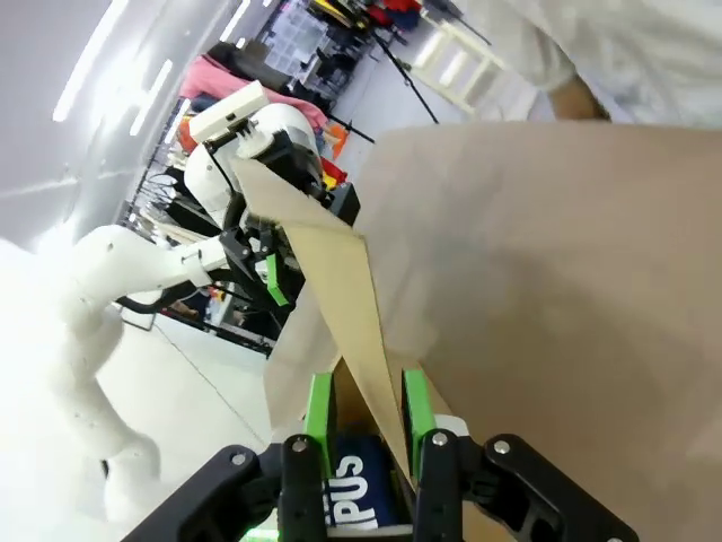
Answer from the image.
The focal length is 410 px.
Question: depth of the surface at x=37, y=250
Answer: 2.93 m

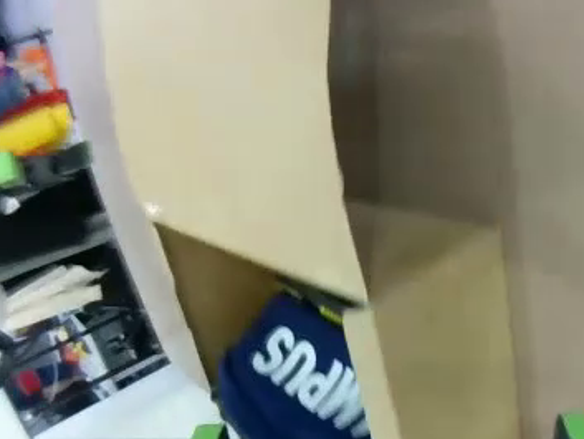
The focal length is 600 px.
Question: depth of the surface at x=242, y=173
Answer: 0.28 m

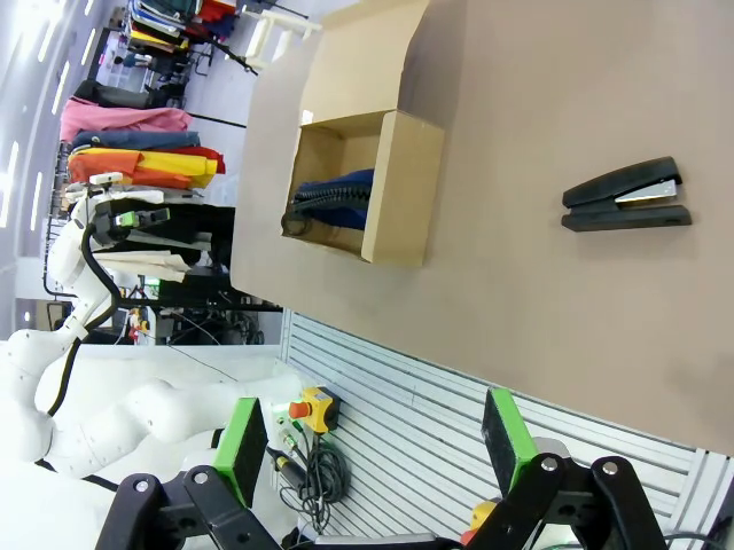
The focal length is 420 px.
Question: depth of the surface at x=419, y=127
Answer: 0.47 m

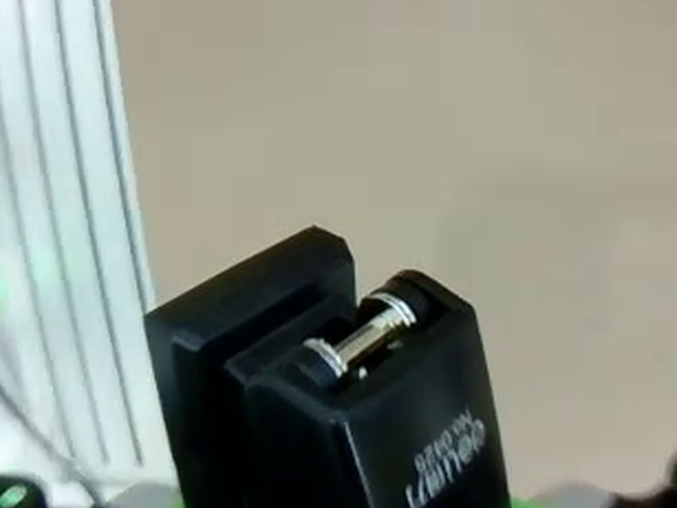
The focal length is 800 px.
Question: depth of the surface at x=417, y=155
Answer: 0.35 m

